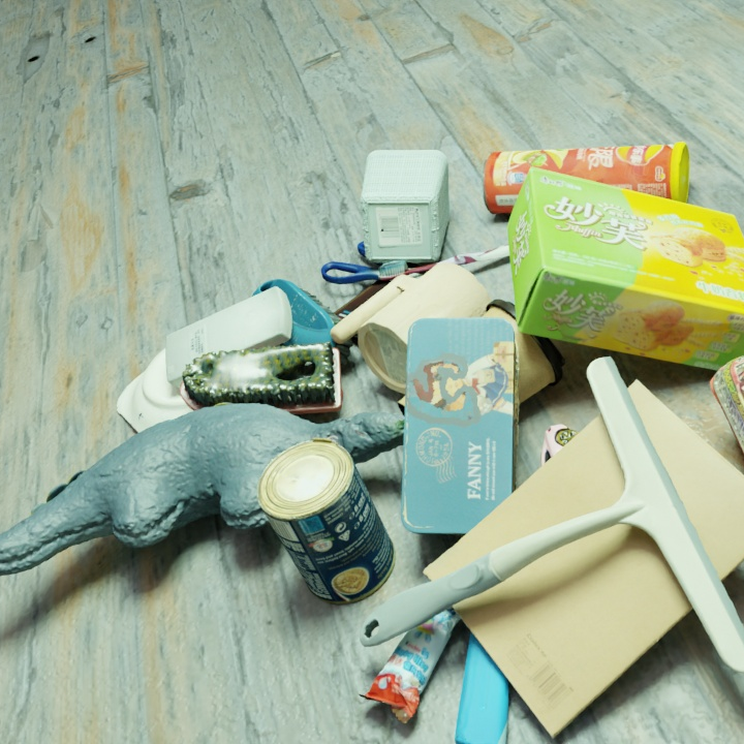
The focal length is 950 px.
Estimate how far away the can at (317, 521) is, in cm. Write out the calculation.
Edges: (288, 448), (360, 601)
True size across the line of sight ≈ 12.8 cm
Apparent size = √((360 - 288)² + (601 - 448)²) = 169 px
Distance = focal length × true size / apparent size = 950 × 12.8 / 169 = 72.0 cm
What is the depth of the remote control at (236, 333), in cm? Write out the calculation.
Edges: (165, 359), (291, 308)
True size across the line of sight ≈ 12.9 cm
Apparent size = √((291 - 165)² + (359 - 308)²) = 136 px
Distance = focal length × true size / apparent size = 950 × 12.9 / 136 = 90.1 cm
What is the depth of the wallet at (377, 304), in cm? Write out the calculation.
Edges: (333, 340), (408, 273)
True size across the line of sight ≈ 10.4 cm
Apparent size = √((408 - 333)² + (340 - 273)²) = 101 px
Distance = focal length × true size / apparent size = 950 × 10.4 / 101 = 97.8 cm
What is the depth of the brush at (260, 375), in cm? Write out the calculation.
Edges: (182, 379), (340, 379)
True size across the line of sight ≈ 14.5 cm
Apparent size = 340 - 182 = 158 px
Distance = focal length × true size / apparent size = 950 × 14.5 / 158 = 87.2 cm
